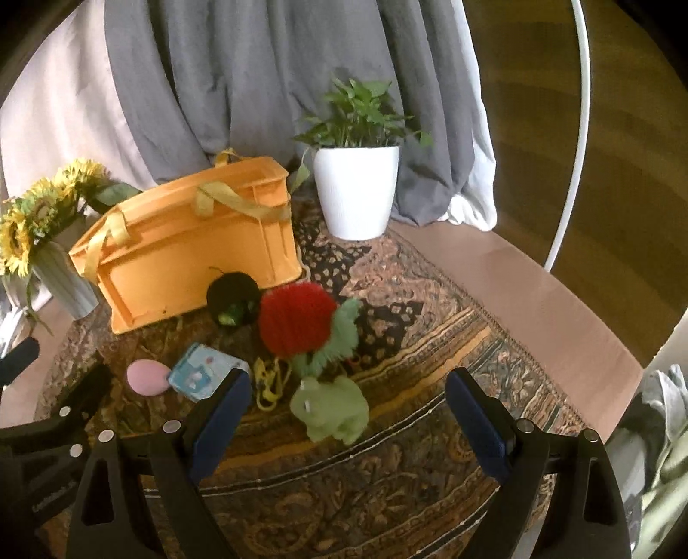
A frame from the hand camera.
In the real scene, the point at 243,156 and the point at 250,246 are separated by 9.5 in, point to point.
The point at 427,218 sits 18.4 in from the camera.
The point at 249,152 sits 16.1 in from the camera.
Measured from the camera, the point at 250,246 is 11.7 in away.
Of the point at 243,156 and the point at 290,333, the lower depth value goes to the point at 290,333.
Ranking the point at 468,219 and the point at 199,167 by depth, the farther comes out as the point at 468,219.
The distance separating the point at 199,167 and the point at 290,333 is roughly 16.2 in.
